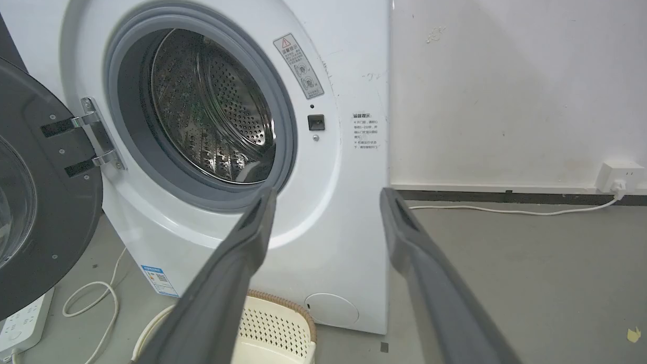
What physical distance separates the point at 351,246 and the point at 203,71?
434 mm

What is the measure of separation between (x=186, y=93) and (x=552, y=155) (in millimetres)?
1079

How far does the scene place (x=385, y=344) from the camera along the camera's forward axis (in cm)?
56.5

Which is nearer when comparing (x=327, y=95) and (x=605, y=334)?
(x=327, y=95)

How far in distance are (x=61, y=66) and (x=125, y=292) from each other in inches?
26.18

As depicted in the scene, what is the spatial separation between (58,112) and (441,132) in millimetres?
988

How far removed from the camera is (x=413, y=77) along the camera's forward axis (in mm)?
859

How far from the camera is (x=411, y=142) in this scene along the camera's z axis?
36.99 inches

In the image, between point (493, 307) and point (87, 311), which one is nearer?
point (493, 307)

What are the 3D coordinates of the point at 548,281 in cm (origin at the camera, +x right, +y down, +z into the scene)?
(59.3, 26.0, 64.1)

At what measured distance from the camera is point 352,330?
60.0 centimetres

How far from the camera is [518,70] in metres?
0.779

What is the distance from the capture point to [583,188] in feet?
2.801

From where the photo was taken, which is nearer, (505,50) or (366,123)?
(366,123)

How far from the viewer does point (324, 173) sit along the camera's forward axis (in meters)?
0.428

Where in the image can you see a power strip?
[18, 324]

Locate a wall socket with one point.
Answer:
(620, 174)

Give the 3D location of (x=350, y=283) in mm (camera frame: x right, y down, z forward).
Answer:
(55, 204, 503)

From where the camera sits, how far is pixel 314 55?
35.3 cm
